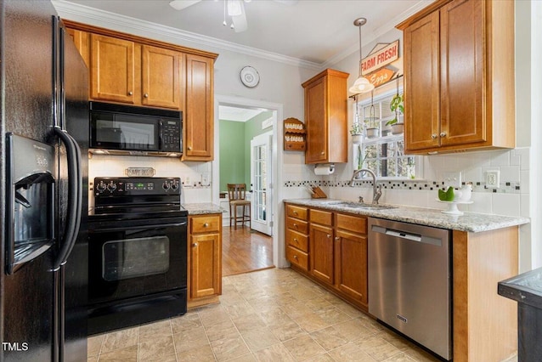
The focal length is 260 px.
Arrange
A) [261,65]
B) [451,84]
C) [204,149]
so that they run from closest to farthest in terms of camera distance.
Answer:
[451,84]
[204,149]
[261,65]

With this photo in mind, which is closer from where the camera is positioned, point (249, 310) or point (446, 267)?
point (446, 267)

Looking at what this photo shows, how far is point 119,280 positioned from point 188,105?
171cm

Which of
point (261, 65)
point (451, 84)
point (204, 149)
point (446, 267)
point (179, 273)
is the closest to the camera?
point (446, 267)

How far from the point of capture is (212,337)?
78.3 inches

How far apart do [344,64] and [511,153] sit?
219 cm

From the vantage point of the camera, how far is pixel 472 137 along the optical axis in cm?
178

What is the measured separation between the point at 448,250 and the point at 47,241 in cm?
201

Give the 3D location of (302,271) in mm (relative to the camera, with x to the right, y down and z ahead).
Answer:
(391, 1142, 3262)

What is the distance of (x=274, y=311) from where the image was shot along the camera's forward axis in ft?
7.74

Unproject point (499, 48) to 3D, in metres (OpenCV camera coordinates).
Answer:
(1.55, -0.89, 1.75)

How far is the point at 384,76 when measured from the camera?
2811 mm

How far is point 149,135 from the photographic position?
244 centimetres

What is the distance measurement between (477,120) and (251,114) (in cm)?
535

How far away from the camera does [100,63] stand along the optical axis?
90.0 inches

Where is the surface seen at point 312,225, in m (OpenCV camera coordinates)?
(0.47, 0.51, 2.93)

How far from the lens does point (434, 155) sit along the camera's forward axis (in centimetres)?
233

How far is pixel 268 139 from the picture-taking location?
5509 mm

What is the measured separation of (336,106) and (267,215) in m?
2.84

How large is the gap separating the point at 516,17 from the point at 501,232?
151 centimetres

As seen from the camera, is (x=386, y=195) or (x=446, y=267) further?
(x=386, y=195)

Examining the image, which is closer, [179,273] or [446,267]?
[446,267]

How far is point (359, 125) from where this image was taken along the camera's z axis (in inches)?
124
